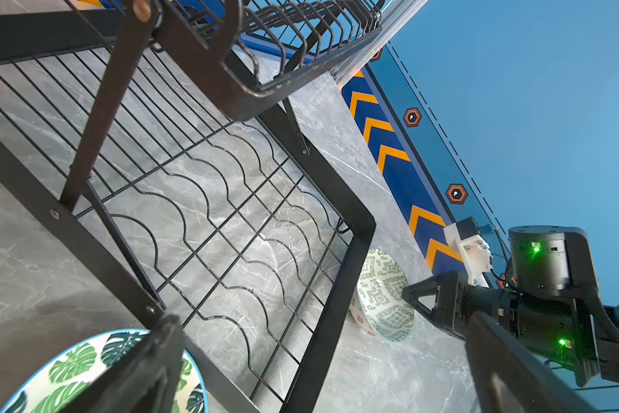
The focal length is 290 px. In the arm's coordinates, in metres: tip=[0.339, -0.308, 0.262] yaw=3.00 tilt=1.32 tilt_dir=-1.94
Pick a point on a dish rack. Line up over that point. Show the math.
Dish rack: at (113, 106)
Going straight down, the gripper lands at: (124, 406)
Error right in the picture ≈ -0.092 m
Error up in the picture ≈ 0.091 m
Picture right, in the arm's axes = (cos(yaw), sin(yaw)) = (cos(3.00), sin(3.00)) = (-0.990, 0.141)
Picture up, in the arm's axes = (-sin(yaw), cos(yaw)) = (-0.141, -0.990)
Move = error right * picture right + error up * picture up = -0.092 * (-0.990, 0.141) + 0.091 * (-0.141, -0.990) = (0.078, -0.103) m
Target = tip + move = (0.339, -0.308) + (0.078, -0.103) = (0.417, -0.411) m
Distance to move = sqrt(0.078^2 + (-0.103)^2) = 0.129 m
Lined up before moving (within 0.02 m)? 0.129 >= 0.02, so no
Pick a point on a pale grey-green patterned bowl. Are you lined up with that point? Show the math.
Pale grey-green patterned bowl: at (379, 311)
Going straight down, the gripper lands at: (124, 406)
Error right in the picture ≈ 0.283 m
Error up in the picture ≈ 0.121 m
Picture right, in the arm's axes = (cos(yaw), sin(yaw)) = (cos(3.00), sin(3.00)) = (-0.990, 0.141)
Picture up, in the arm's axes = (-sin(yaw), cos(yaw)) = (-0.141, -0.990)
Move = error right * picture right + error up * picture up = 0.283 * (-0.990, 0.141) + 0.121 * (-0.141, -0.990) = (-0.297, -0.080) m
Target = tip + move = (0.339, -0.308) + (-0.297, -0.080) = (0.042, -0.388) m
Distance to move = sqrt((-0.297)^2 + (-0.080)^2) = 0.308 m
Lined up (within 0.02 m)? 0.308 >= 0.02, so no
